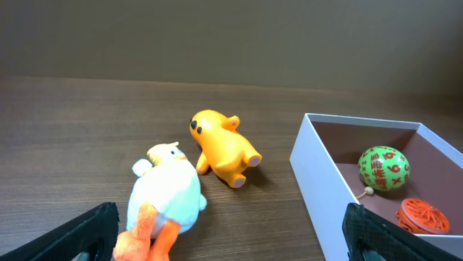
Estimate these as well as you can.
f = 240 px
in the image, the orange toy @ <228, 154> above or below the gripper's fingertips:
Above.
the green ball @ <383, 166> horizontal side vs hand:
Right.
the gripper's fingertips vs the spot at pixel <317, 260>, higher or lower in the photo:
Higher.
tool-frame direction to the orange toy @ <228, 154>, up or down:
Down.
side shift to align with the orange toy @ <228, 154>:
Left: 0.4 centimeters.
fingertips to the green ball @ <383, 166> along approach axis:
19.8 centimeters.
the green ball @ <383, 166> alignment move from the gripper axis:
Right: 21.0 centimeters, then down: 11.4 centimeters.
